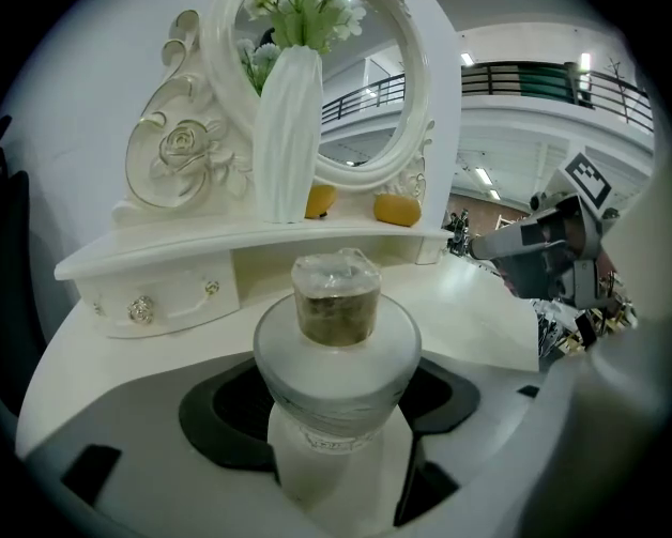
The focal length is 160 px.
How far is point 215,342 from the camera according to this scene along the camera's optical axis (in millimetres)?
118

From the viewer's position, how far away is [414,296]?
24.2 centimetres

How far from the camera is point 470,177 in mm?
3217

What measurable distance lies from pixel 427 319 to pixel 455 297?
11.4cm

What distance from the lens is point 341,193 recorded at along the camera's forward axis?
0.285 meters

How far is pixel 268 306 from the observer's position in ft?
0.580

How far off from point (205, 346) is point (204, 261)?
0.248 ft

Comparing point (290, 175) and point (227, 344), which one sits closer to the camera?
point (227, 344)

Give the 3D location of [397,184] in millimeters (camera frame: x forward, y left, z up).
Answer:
(374, -158, 218)

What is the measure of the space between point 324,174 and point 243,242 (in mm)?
194

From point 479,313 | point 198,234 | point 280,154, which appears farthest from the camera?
point 479,313

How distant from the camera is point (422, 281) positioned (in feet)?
0.969

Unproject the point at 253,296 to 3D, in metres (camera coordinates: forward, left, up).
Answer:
(0.185, 0.103, -0.034)

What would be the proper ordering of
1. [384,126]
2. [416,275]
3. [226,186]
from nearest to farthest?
1. [226,186]
2. [416,275]
3. [384,126]

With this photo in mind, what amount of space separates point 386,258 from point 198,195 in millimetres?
380

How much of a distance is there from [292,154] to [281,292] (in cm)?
16.2

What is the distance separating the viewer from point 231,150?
0.549 ft

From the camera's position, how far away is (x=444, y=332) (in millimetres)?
171

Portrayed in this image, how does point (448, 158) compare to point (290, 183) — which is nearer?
point (290, 183)

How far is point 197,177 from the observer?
0.153 meters

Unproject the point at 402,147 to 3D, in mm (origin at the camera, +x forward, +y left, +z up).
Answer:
(328, -165, 302)

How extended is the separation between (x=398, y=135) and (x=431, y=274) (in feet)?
1.219

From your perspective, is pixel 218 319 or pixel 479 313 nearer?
pixel 218 319
